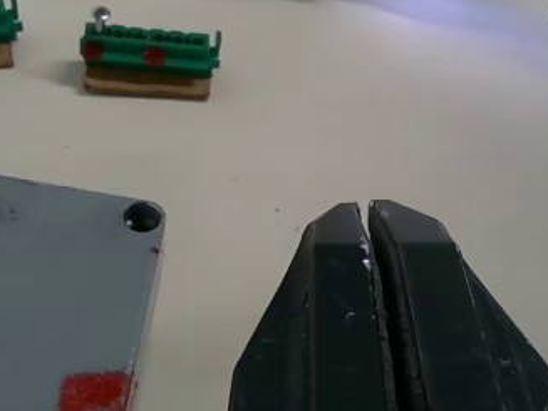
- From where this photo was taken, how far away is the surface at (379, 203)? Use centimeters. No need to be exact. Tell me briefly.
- The distance from the camera to the surface at (379, 203) is 9 cm.
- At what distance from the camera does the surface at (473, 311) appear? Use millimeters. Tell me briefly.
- From where the picture was taken, the surface at (473, 311) is about 70 mm away.
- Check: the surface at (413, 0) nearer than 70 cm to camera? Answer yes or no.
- Yes
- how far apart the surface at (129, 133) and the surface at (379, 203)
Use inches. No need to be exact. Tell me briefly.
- distance from the surface at (129, 133) to the surface at (379, 203) is roughly 6 in
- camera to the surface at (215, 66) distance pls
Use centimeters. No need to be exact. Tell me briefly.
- Looking through the camera, the surface at (215, 66) is about 24 cm away.
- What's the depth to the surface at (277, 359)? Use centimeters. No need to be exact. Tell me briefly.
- The camera sees the surface at (277, 359) at a depth of 7 cm.
